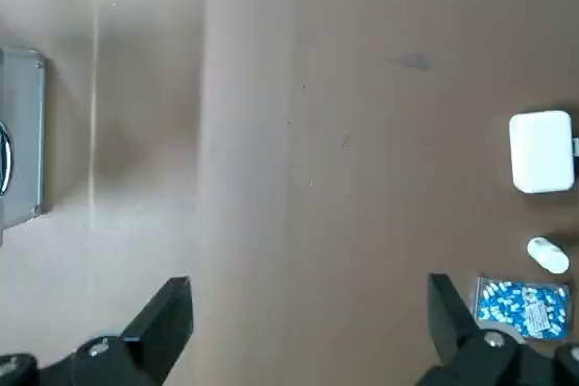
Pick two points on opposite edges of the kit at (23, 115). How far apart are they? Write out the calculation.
Physical size ≈ 24.6 cm
Edge pixels: (23, 48), (23, 222)
Apparent size = 222 − 48 = 174 px
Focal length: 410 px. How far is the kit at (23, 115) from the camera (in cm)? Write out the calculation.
Depth = focal length × physical size / apparent size = 410 × 24.6 / 174 = 58.0 cm
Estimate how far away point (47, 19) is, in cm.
58.5
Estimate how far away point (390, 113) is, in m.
0.57
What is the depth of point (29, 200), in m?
0.58
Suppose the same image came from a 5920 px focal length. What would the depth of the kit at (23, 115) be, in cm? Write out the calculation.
Depth = focal length × physical size / apparent size = 5920 × 24.6 / 174 = 837.0 cm
